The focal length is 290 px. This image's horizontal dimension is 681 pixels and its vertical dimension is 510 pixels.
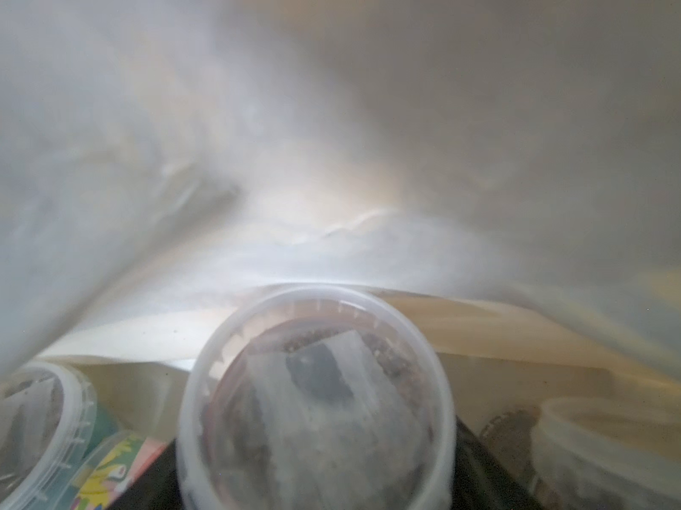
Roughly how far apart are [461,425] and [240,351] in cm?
6.4

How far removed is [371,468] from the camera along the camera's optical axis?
62 millimetres

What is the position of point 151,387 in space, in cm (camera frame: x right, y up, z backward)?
(-12.6, -8.2, -18.3)

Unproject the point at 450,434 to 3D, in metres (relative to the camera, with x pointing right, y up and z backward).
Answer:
(0.029, -0.045, -0.079)

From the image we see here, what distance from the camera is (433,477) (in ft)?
0.24

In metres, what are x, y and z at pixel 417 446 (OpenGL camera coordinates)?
(0.018, -0.041, -0.067)

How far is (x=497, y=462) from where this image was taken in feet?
0.23

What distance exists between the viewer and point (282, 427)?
0.06 meters

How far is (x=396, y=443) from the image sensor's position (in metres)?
0.07

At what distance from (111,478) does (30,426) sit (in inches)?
1.83

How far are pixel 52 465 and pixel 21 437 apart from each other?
2.4 centimetres

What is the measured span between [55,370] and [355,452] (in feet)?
0.53

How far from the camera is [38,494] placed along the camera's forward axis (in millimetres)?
111

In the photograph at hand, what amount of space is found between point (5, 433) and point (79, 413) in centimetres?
3.2

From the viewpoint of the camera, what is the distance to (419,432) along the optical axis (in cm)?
6.9

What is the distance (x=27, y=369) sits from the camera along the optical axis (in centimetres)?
13.1

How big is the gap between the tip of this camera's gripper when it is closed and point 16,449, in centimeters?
14.6

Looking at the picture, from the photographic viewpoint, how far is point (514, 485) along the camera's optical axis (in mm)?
64
